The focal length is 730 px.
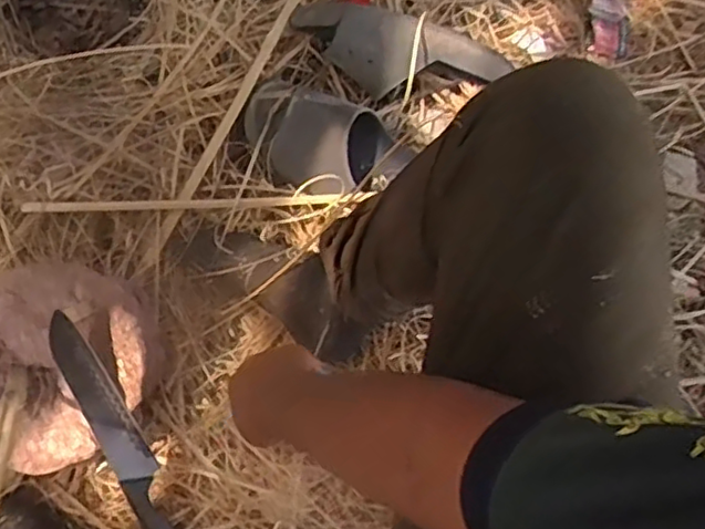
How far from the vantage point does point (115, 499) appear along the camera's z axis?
766 millimetres

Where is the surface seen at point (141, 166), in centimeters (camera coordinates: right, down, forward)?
(-25.6, -11.8, 85.7)

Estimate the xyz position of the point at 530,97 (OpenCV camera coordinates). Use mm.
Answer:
(108, -103, 459)

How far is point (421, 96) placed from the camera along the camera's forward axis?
956 millimetres

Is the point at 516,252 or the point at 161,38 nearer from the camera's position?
the point at 516,252

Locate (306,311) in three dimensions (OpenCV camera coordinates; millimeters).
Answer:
(-53, 52, 800)

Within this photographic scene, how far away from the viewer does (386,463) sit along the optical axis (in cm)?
40.2

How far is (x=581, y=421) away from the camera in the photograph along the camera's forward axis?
0.32 meters

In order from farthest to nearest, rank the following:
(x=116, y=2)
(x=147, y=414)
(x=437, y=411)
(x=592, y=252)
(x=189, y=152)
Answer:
(x=116, y=2) → (x=189, y=152) → (x=147, y=414) → (x=592, y=252) → (x=437, y=411)

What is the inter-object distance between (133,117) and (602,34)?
0.64 metres

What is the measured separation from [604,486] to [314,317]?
21.01 inches

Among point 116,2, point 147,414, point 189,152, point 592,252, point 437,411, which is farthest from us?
point 116,2

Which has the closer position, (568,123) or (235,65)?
(568,123)

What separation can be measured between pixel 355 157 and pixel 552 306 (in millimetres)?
478

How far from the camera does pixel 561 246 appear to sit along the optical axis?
1.426 feet

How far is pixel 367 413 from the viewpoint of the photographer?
412 mm

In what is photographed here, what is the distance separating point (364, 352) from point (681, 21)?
0.63 meters

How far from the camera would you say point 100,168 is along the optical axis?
0.84 metres

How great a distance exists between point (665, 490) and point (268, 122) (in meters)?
0.70

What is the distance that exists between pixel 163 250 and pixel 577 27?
636 millimetres

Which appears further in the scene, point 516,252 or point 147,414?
point 147,414

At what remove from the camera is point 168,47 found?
2.860 feet

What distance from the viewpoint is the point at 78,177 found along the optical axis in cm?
83.5
